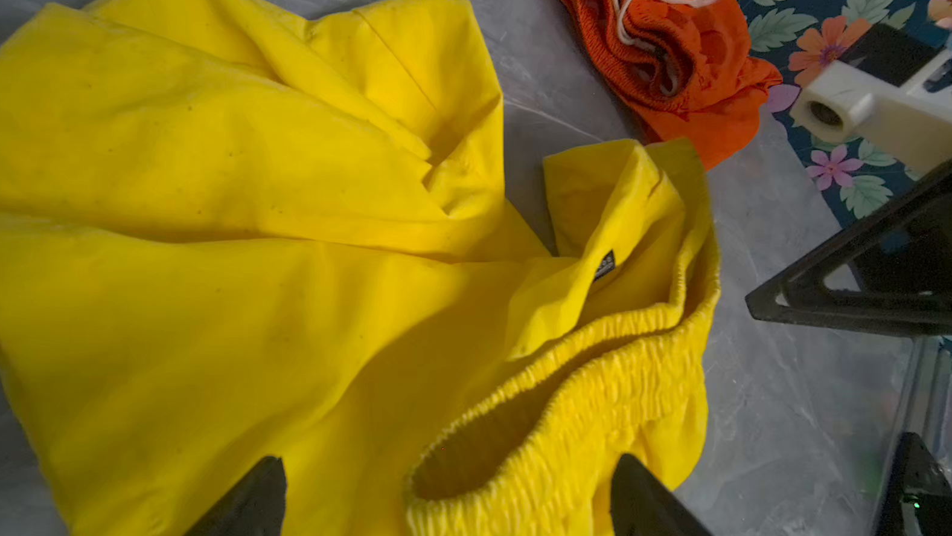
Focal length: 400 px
Measured at the fingertips, my distance to the yellow cloth at (255, 271) is 4.8 in.
To point right at the orange cloth at (694, 57), I need to shift 8.7 in to the right and 2.7 in up.
Measured from the camera, the orange cloth at (694, 57) is 14.2 in away.
